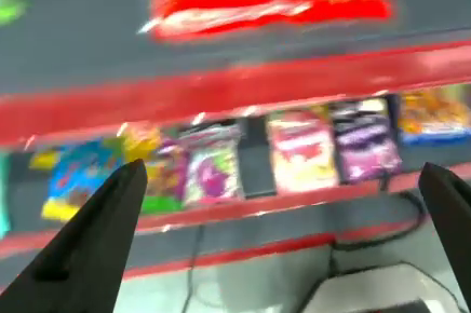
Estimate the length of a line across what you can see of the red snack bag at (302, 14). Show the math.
True size ≈ 18.2 cm
Endpoints: (152, 14), (391, 14)
Apparent size = 391 - 152 = 239 px
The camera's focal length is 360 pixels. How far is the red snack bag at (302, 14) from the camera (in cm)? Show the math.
Distance = focal length · true size / apparent size = 360 · 18.2 / 239 = 27.4 cm
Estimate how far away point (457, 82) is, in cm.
31.0
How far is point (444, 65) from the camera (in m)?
0.292
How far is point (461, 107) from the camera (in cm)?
70.3
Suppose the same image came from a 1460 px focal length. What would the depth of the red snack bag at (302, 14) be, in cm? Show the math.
Distance = focal length · true size / apparent size = 1460 · 18.2 / 239 = 111.2 cm
